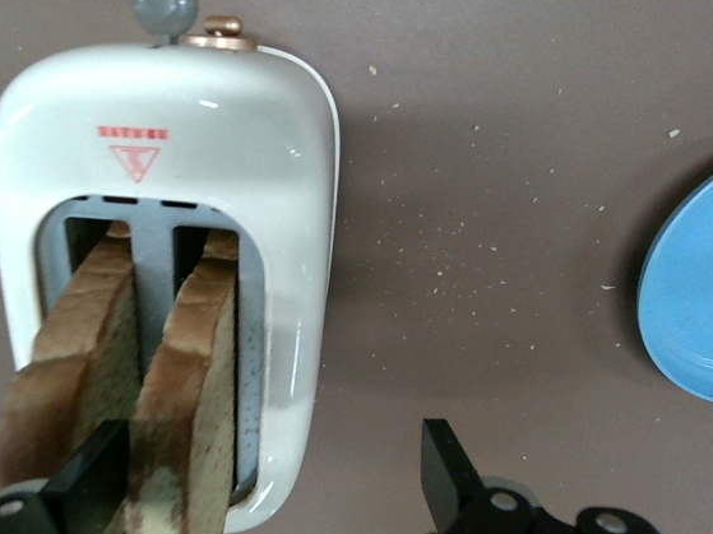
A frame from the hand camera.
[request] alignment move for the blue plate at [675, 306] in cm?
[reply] Right: 26.9cm and up: 0.1cm
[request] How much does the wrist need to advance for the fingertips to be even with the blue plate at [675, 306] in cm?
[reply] 18.3cm
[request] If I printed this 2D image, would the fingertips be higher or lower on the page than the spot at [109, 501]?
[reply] Higher
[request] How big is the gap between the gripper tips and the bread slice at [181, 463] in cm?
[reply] 3.5cm
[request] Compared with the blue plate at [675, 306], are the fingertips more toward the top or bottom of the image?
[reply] Bottom
